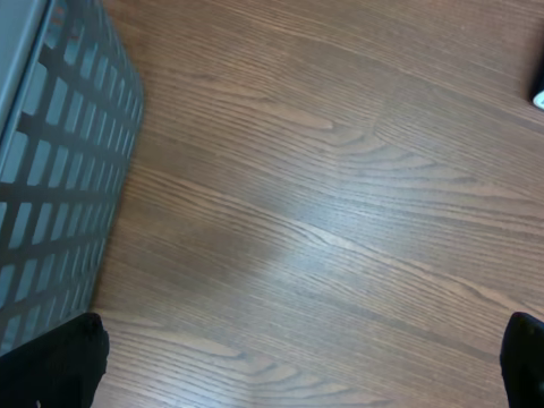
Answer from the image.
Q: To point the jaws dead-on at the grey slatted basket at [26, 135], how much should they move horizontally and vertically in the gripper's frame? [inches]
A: It's 5.2 inches left and 0.9 inches up in the gripper's frame.
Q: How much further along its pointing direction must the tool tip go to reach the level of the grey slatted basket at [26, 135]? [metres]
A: 0.111 metres more.
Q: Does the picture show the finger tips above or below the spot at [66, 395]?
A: The finger tips appear above the spot at [66, 395] in the picture.
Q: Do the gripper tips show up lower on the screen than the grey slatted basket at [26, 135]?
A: Yes.
